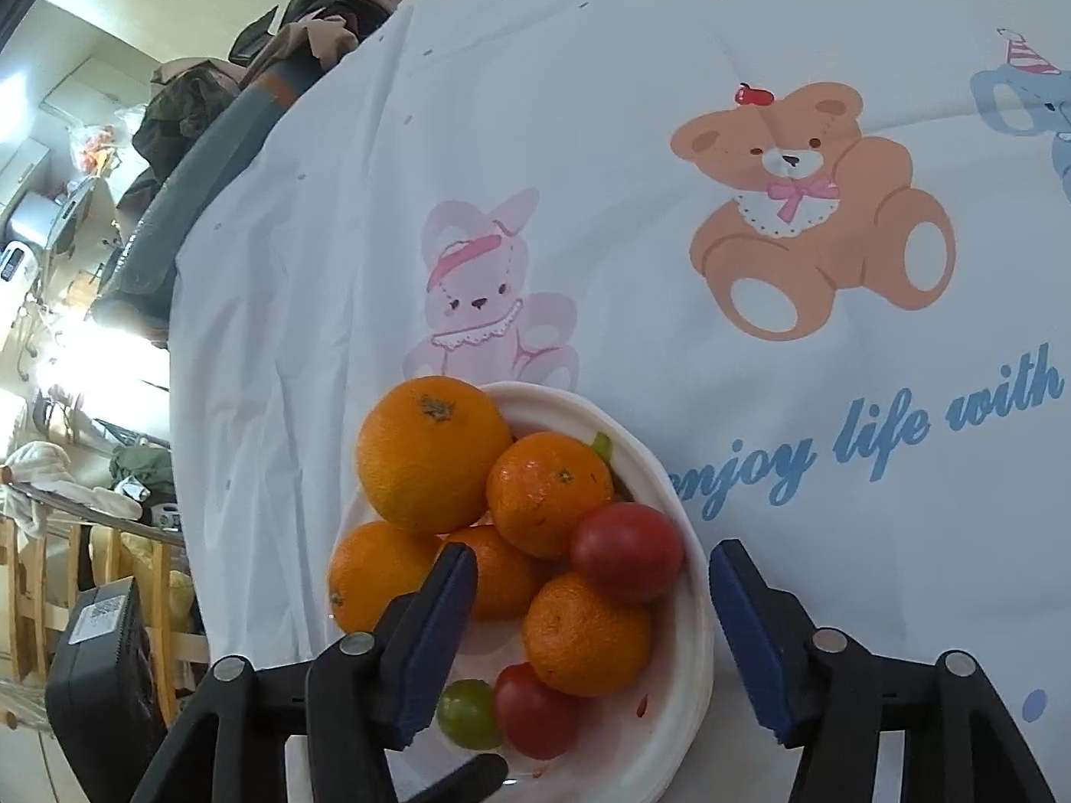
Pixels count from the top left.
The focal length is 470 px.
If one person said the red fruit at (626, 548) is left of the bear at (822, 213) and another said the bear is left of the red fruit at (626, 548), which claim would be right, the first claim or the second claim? the first claim
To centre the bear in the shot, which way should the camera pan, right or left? right
